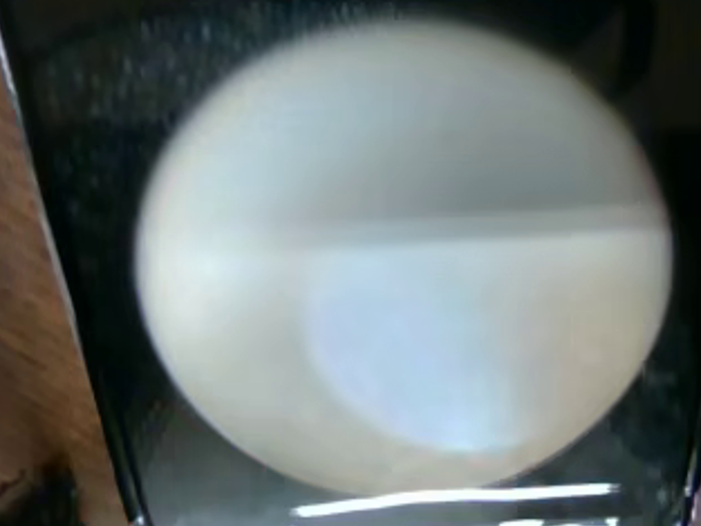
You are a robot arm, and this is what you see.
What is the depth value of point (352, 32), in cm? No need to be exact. 7cm from the camera.
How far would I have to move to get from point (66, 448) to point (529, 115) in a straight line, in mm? Best guess: 76mm.
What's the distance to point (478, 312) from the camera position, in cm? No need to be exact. 8cm.
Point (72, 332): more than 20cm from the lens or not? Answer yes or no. no
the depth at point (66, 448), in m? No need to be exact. I'd estimate 0.10m.
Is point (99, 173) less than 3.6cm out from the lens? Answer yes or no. no
